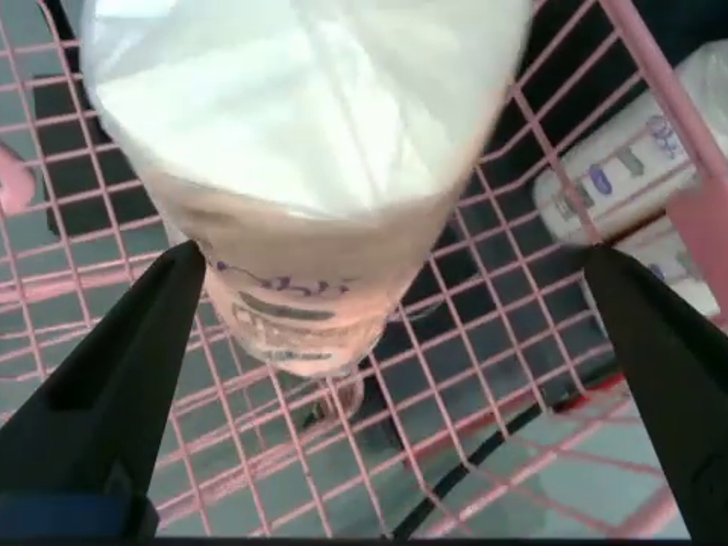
### Measure the straight-line distance from the spot at pixel column 716, row 410 to the spot at pixel column 666, row 385. [centimetres]
1.4 cm

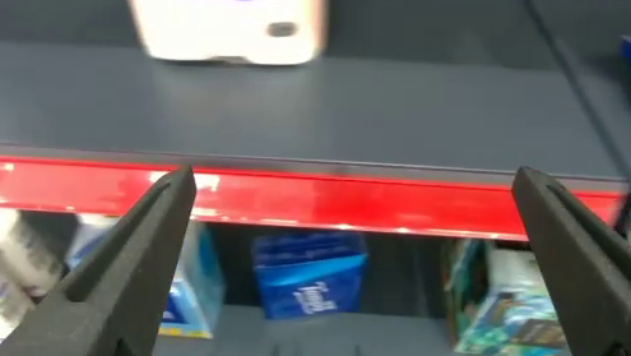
### Measure the straight-line distance from the spot at pixel column 530, row 79 to the spot at pixel column 40, row 184.
(A) 86.0 cm
(B) 40.6 cm
(B) 40.6 cm

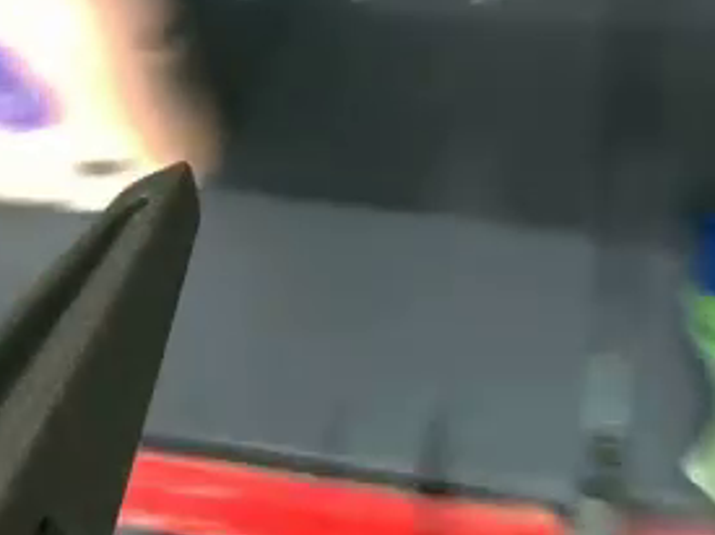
### Measure the straight-line distance from the spot at pixel column 240, row 331 to the spot at pixel column 198, row 115.
(A) 10.3 cm
(B) 21.3 cm
(C) 14.8 cm
(C) 14.8 cm

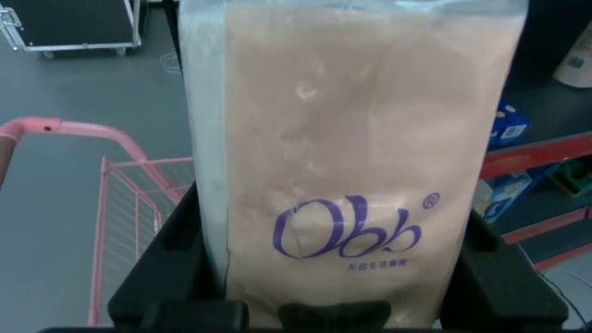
### Measure the straight-line distance from the spot at pixel column 185, row 126 to the spot at pixel column 501, row 219.
(A) 169.5 cm
(B) 120.0 cm
(A) 169.5 cm

